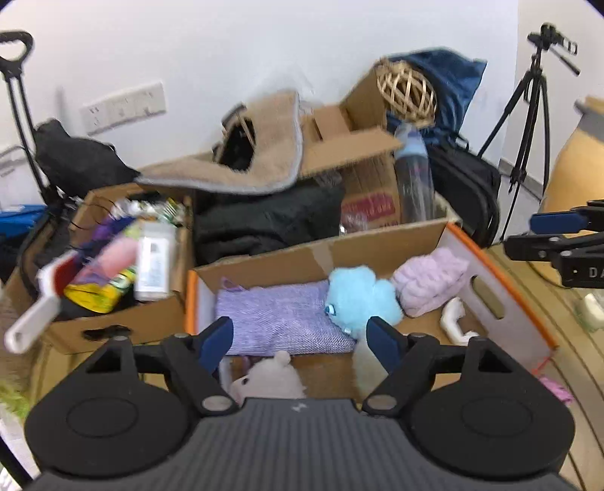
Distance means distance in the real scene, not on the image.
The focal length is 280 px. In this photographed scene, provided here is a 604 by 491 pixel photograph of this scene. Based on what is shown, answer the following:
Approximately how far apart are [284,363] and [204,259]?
206 mm

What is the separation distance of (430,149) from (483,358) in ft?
1.807

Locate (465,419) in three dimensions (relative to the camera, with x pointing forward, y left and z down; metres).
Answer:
(0.048, -0.037, 0.038)

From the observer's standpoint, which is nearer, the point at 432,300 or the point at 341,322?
the point at 341,322

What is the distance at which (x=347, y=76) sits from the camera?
0.697m

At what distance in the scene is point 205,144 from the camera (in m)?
0.719

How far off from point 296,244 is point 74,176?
503 millimetres

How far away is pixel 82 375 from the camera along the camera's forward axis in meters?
0.057

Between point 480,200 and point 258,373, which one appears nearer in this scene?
point 258,373

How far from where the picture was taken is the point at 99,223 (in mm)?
412

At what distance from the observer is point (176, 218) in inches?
15.32

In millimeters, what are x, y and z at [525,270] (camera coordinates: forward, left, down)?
(353, -368, 30)

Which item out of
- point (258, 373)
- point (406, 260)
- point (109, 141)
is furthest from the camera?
point (109, 141)

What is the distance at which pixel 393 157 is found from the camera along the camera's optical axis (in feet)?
1.658

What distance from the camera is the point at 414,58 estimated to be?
58.6 cm

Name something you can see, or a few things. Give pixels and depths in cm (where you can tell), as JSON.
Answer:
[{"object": "light blue plush", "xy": [359, 298], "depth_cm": 27.7}, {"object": "purple woven cloth", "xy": [279, 317], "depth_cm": 27.3}, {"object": "bottle", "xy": [415, 170], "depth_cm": 47.6}, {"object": "pale plush", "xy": [272, 378], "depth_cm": 21.1}, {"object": "tripod", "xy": [529, 113]}, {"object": "beige mat", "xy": [264, 151], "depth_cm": 44.0}]

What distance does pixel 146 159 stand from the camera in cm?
69.0

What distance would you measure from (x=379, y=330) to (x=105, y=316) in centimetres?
26.8
